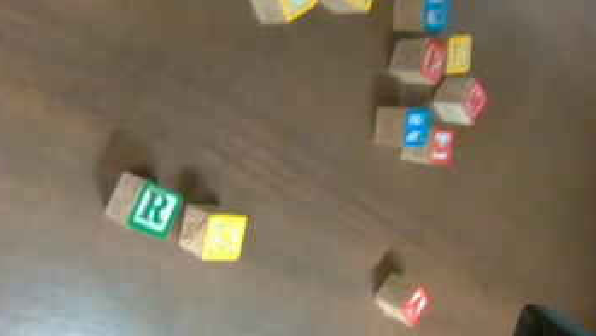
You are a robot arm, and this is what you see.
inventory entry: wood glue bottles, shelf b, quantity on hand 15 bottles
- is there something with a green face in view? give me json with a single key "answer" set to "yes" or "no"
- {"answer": "yes"}
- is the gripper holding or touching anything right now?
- no, it doesn't look like it's holding or touching anything.
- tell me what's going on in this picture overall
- a bunch of small wooden letter blocks are scattered on a dark brown wooden-looking surface, with colored faces in red, blue, yellow and green. most are clustered toward the upper right, with a pair at the left and a lone red one near the bottom. the image is a bit blurry, and a dark object pokes in at the bottom right corner.
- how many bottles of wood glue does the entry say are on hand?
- 15 bottles
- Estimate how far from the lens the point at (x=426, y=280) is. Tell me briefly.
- Around 0.579 m.
